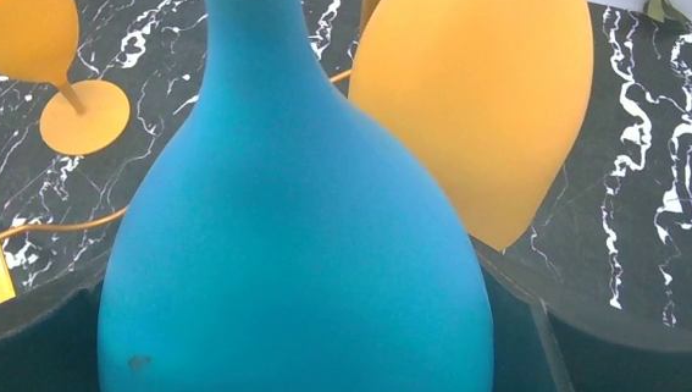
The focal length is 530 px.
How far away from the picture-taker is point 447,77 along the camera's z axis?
0.141 m

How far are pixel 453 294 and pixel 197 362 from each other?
1.67 inches

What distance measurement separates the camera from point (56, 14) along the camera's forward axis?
1.006ft

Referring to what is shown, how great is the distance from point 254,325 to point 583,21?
0.120 meters

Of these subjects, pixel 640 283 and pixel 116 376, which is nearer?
pixel 116 376

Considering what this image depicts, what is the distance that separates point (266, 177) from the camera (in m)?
0.077

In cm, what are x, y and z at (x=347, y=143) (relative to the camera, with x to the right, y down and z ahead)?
(0.0, -0.8, 8.2)

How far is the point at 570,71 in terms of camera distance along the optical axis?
144 millimetres

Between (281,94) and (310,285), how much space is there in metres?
0.028

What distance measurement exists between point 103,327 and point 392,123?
0.098 meters

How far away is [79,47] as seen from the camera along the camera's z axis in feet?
1.509

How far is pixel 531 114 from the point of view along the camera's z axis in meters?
0.145

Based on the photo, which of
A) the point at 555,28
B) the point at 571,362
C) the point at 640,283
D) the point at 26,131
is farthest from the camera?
the point at 26,131

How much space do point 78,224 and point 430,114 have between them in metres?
0.328

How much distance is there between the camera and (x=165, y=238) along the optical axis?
0.263 ft

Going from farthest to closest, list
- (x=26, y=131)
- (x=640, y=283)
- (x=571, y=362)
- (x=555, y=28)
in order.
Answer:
(x=26, y=131) → (x=640, y=283) → (x=555, y=28) → (x=571, y=362)

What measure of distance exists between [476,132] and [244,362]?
9.6cm

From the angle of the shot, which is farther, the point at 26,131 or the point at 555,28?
the point at 26,131

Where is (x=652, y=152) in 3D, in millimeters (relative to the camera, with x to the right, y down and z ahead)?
(244, -35, 435)

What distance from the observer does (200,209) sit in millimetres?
78

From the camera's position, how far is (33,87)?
0.438 m

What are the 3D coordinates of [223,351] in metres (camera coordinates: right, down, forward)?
(-0.018, 0.023, 0.078)

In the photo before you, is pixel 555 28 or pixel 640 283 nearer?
pixel 555 28
